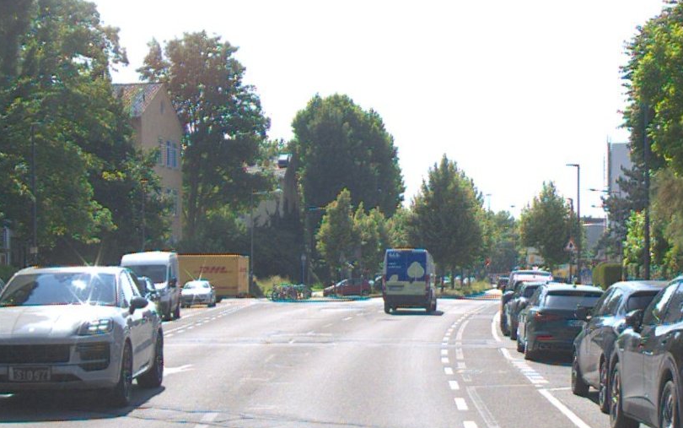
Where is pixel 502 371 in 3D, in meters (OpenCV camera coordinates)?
(2.72, 2.51, 22.74)

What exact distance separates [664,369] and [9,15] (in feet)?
53.1

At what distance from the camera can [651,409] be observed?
1235 cm

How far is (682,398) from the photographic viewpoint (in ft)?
36.1

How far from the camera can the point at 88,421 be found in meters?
15.0

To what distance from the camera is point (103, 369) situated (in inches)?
656

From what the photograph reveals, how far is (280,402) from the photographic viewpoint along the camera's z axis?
16963 millimetres

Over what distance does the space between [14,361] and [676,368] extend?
333 inches

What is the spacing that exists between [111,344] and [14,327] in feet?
3.88

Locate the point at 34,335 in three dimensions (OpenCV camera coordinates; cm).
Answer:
(-373, 141, 1661)

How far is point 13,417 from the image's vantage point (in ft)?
51.3

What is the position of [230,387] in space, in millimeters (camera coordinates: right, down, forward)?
(-1558, 2330, 19094)

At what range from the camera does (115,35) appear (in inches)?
2283

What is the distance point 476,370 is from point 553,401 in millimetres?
5569

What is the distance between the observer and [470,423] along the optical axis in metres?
14.6

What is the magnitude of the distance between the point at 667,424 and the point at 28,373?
834cm

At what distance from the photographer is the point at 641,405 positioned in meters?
12.8

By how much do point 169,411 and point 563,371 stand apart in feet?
29.3
